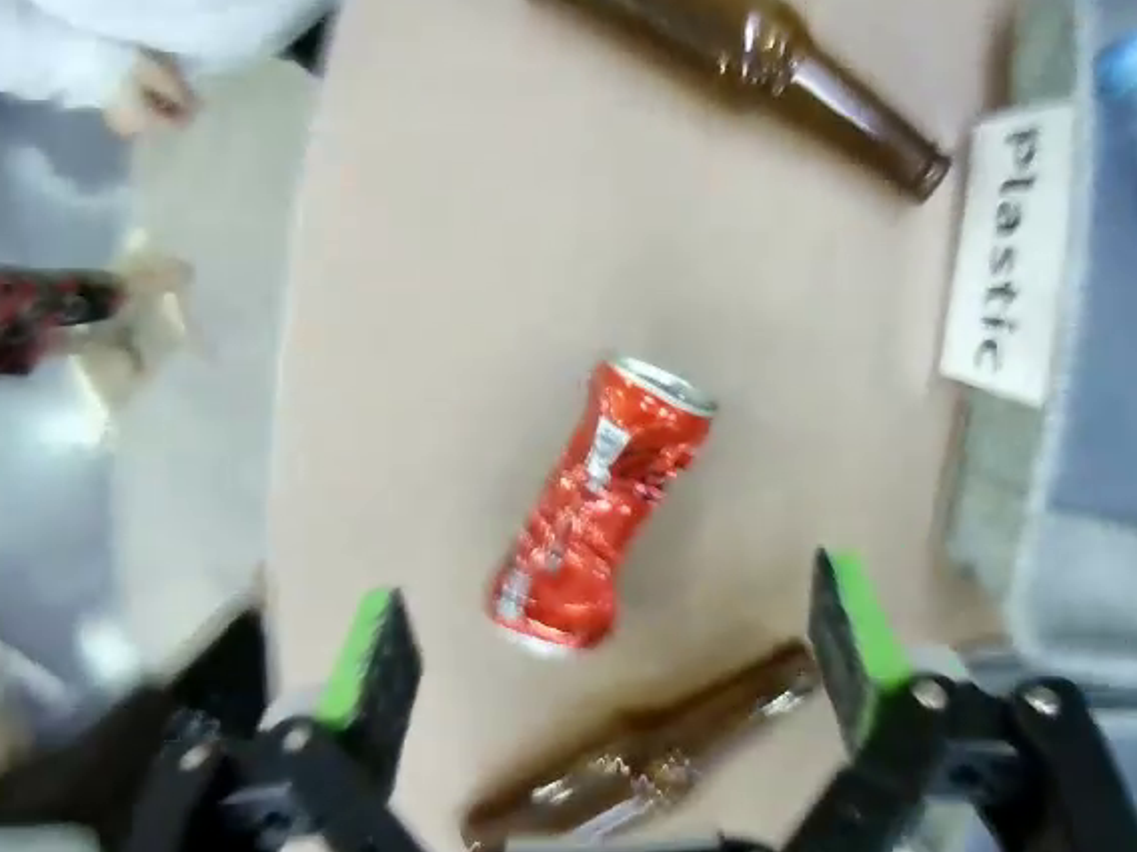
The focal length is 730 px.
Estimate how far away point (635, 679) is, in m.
0.327
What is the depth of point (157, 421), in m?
1.482
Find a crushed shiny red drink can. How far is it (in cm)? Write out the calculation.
Pixel: (641, 433)
Endpoints: (546, 484), (638, 528)
Size in pixels = sqrt((638 - 546)^2 + (528 - 484)^2) = 102 px
Real size: about 4.0 cm
Distance from the camera = focal length * real size / size in pixels = 730 * 4.0 / 102 = 28.6 cm
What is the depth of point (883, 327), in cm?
29.1
